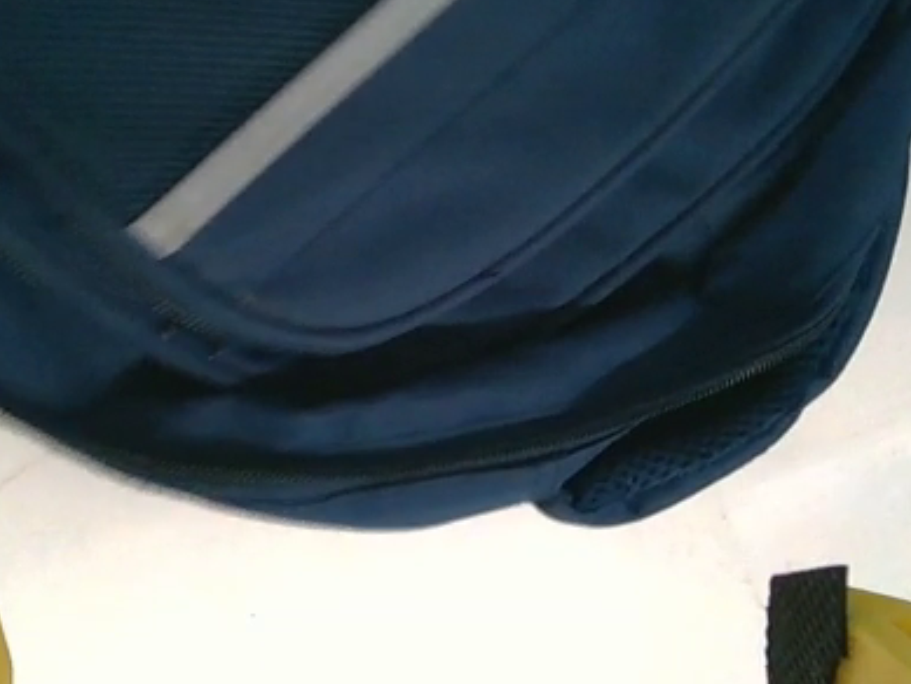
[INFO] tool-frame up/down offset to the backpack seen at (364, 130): 0.016 metres up.
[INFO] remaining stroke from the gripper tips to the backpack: 0.119 metres.
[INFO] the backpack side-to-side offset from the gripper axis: 0.006 metres left.
